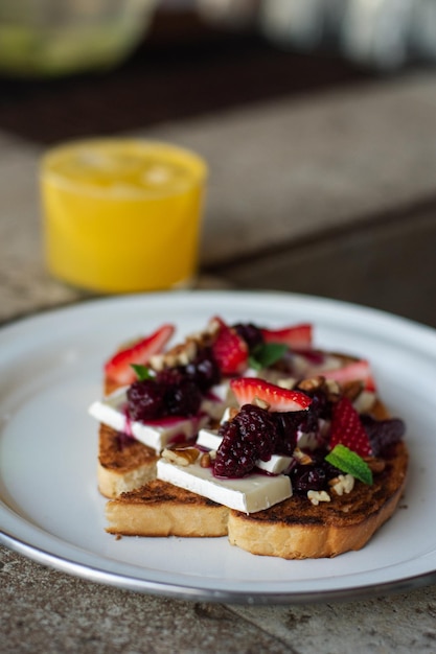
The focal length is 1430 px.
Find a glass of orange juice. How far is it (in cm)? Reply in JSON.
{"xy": [122, 213], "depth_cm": 74.6}
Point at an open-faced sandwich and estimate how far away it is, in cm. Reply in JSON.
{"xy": [247, 443], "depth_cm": 52.7}
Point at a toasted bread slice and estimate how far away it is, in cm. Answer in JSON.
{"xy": [267, 524], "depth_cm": 51.8}
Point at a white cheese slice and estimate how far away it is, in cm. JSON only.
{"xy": [228, 489], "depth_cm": 52.4}
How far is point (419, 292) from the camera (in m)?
0.895
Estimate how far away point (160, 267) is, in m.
0.771
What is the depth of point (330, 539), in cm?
51.9
